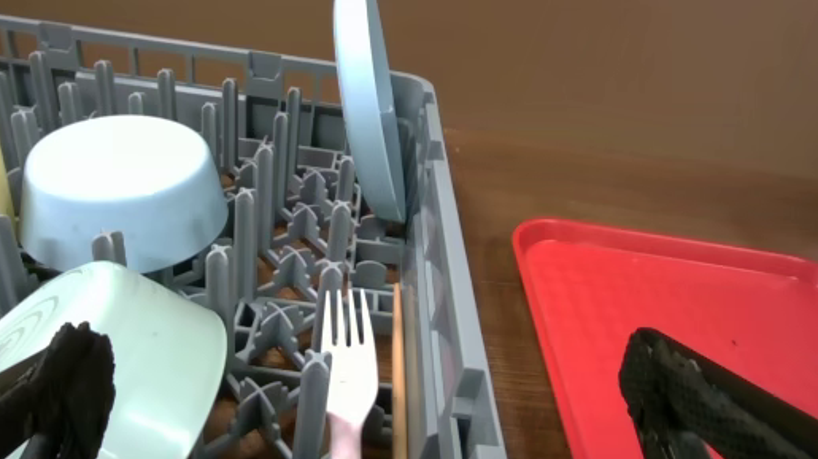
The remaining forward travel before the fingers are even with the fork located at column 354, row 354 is 0.10 metres.
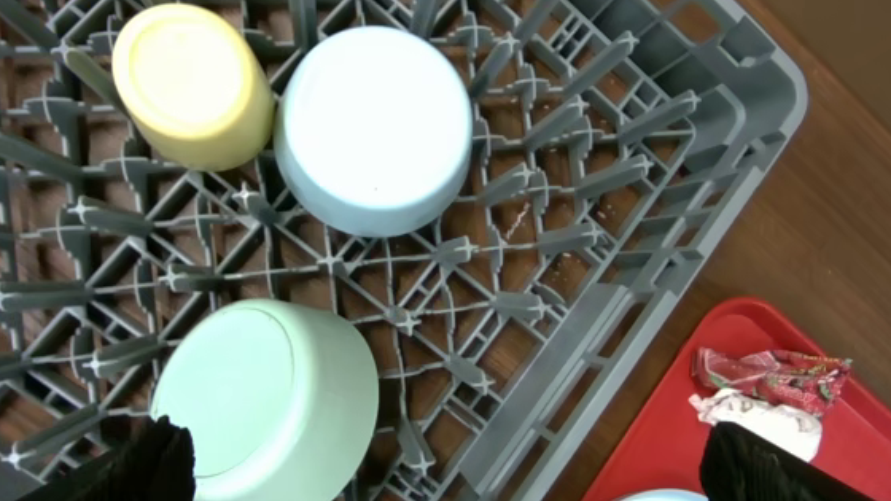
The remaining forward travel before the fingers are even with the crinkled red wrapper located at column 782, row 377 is 0.26 metres.
